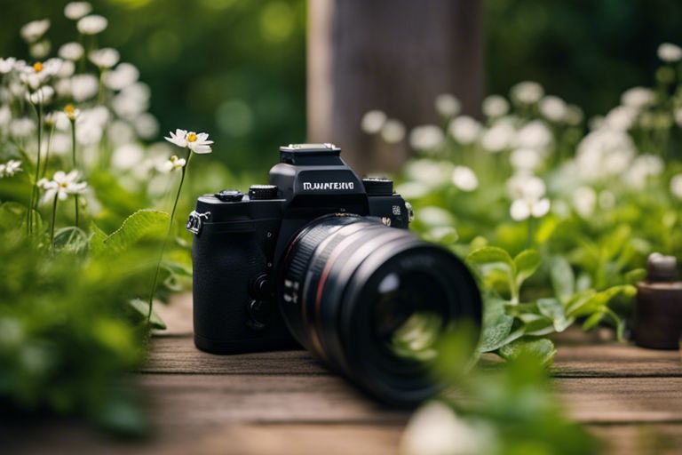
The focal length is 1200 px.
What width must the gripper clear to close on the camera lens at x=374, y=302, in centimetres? Just about 8 centimetres.
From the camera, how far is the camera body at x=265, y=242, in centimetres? Maybe 66 centimetres.
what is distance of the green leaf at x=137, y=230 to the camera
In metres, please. 0.64 metres or so.
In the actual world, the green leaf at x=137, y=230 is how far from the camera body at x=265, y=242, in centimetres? The distance is about 7 centimetres.
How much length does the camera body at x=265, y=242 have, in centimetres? Maybe 13 centimetres.
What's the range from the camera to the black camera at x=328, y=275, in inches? It's 23 inches away.
